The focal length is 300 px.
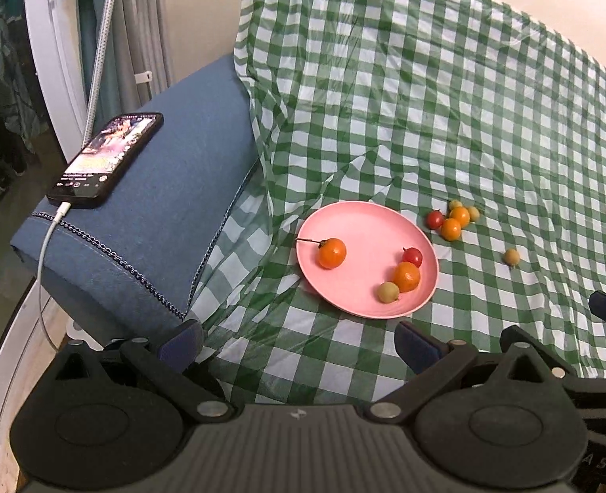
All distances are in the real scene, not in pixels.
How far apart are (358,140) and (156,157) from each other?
0.42 metres

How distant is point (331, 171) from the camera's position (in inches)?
20.62

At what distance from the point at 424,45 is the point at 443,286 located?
528mm

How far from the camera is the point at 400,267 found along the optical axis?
1.189ft

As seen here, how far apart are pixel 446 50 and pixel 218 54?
0.69 metres

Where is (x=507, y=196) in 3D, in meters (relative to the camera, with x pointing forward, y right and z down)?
(0.530, 0.451, -0.113)

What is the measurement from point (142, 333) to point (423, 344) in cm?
23.5

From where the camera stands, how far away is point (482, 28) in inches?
18.00

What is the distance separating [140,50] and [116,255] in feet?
2.29

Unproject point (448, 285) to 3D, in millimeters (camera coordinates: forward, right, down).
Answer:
(387, 210, 56)

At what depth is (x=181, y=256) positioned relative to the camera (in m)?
0.28

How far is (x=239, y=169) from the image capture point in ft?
1.33

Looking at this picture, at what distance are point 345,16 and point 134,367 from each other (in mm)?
714

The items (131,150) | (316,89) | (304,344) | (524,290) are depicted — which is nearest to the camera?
(131,150)

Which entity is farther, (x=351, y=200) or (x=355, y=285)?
(x=351, y=200)

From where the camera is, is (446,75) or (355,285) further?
(446,75)

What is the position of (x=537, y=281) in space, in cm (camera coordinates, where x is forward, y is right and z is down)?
(38.6, 40.3, 5.9)

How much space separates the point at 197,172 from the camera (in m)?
0.31

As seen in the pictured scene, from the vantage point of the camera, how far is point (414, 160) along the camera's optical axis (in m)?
0.57

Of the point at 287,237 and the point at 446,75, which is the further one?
the point at 446,75

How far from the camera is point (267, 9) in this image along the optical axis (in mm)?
478

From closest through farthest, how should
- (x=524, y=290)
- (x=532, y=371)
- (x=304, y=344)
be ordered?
1. (x=532, y=371)
2. (x=304, y=344)
3. (x=524, y=290)

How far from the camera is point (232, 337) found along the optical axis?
0.31 metres
